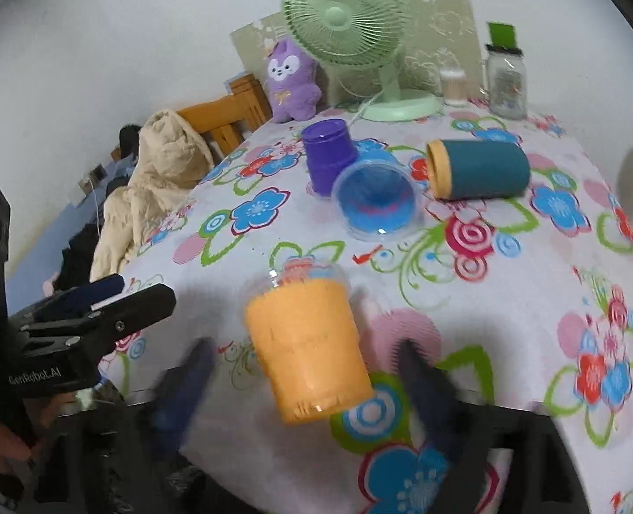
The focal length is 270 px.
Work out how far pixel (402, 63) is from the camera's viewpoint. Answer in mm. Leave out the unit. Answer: 474
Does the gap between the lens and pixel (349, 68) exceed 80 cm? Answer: no
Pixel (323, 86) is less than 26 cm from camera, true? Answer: no
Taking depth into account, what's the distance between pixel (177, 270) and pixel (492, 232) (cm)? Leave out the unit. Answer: 35.4
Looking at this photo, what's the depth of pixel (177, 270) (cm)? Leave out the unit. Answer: 31.3
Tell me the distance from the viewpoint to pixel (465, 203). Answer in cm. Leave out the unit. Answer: 24.5
